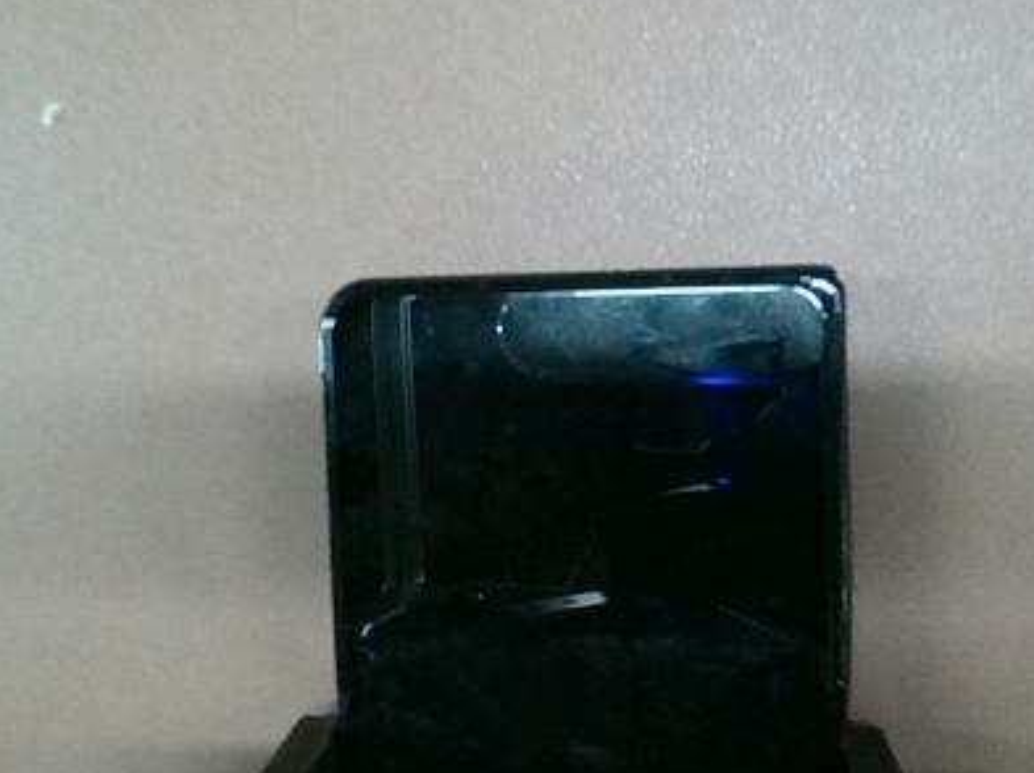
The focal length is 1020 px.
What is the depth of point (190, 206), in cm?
15.0
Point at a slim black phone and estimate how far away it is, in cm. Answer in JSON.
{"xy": [590, 587], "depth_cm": 12.8}
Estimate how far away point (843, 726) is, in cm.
12.8
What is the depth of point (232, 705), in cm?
15.4
